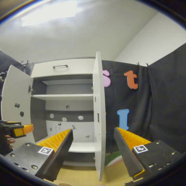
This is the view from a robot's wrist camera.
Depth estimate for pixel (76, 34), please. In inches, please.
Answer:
Pixel (76, 34) has a depth from the camera of 60 in.
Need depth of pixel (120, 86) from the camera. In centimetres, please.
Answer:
The z-distance from the camera to pixel (120, 86) is 92 cm.
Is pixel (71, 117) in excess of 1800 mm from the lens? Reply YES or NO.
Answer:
NO
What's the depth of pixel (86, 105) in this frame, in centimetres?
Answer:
The range from the camera to pixel (86, 105) is 76 cm.
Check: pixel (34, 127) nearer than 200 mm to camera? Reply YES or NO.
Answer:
NO
